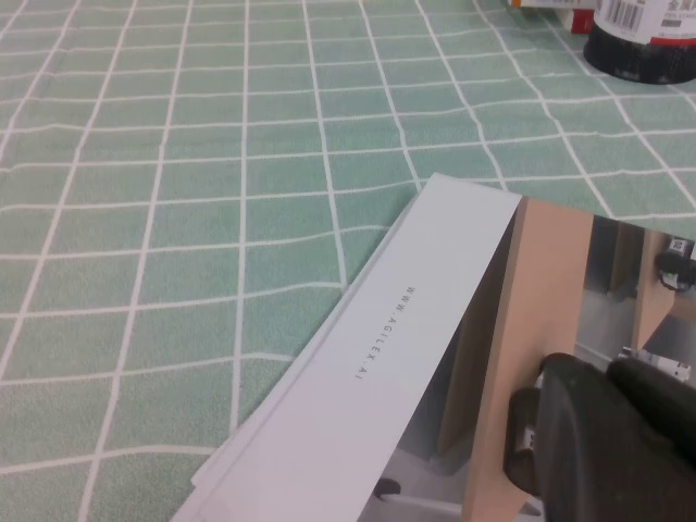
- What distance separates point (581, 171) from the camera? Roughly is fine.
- Roughly 0.38 m
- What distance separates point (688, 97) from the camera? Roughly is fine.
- Roughly 0.45 m
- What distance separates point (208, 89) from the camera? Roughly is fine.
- Roughly 0.47 m
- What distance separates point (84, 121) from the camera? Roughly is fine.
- Roughly 0.44 m
